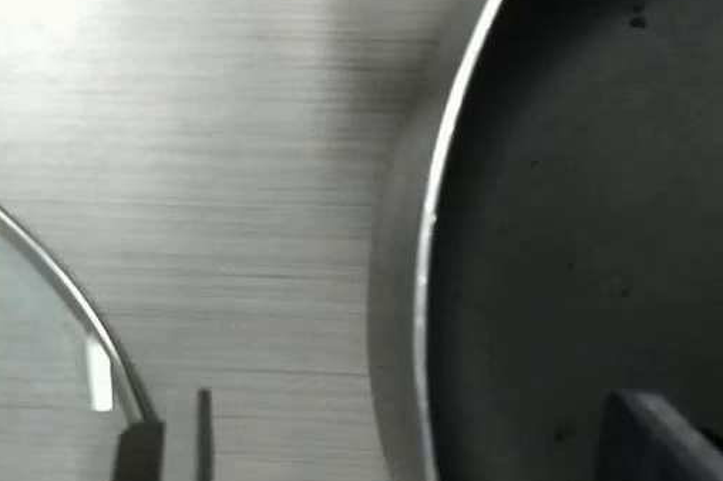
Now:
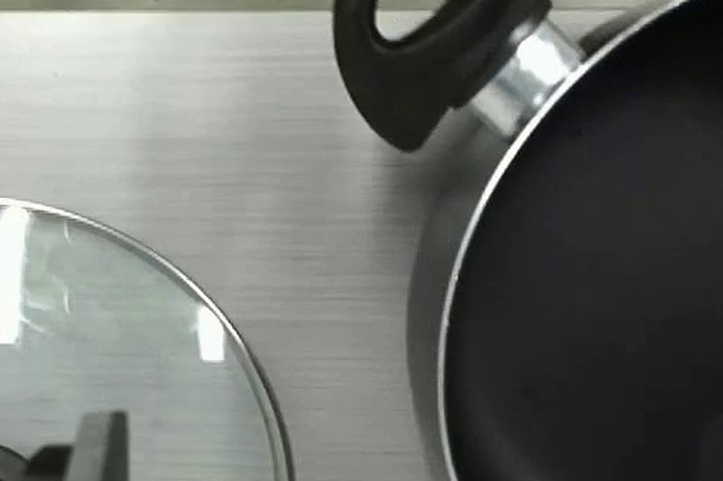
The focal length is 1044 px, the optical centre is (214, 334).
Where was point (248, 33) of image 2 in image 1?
out of view
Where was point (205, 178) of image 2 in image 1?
[64, 81]
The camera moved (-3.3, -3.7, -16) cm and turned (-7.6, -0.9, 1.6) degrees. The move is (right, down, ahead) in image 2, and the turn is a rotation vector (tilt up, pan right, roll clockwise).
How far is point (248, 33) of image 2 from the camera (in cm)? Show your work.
Match in image 1: out of view, so can't triangulate
Depth by eye ≈ 40.9 cm
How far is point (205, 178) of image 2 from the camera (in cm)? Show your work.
Match in image 1: (64, 81)
Lens distortion: small
Corrected for the turn = (64, 81) rotated by (7.6, 0.9, -1.6) degrees = (65, -66)
Shift in y = -66 - 178 = -244 px
Pixels from centre = -66 - 334 = -400 px
Depth = (focal length · move down - pixels from centre · move ahead) / shift = (1044 · (-3.7) - (-400) · (-16)) / (-244) = (-3862.8 - 6400) / (-244) = -10262.8 / (-244) = 42.1 cm
